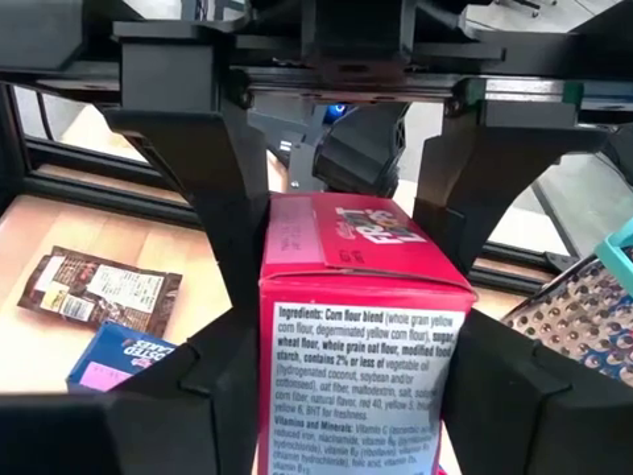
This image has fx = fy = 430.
The spot at (x=451, y=56) sits 9.9 centimeters from the camera.
Out of the spot at (x=46, y=364) and the spot at (x=405, y=27), the one further from the camera is the spot at (x=46, y=364).
The spot at (x=133, y=65) lies at roughly 9.4 centimeters from the camera.
Comparing the spot at (x=150, y=313) and the spot at (x=418, y=343), the more distant object is the spot at (x=150, y=313).
In this image, the depth of the spot at (x=336, y=257) is roughly 9.1 centimeters.
As the crow flies, the spot at (x=418, y=343) to the spot at (x=336, y=257) is 2.4 centimeters.
Going straight from the spot at (x=150, y=313) to the spot at (x=46, y=364) covers 9.2 centimeters.
In the real scene, the spot at (x=405, y=27) and the spot at (x=133, y=65) are separated by 5.9 centimeters, point to point.
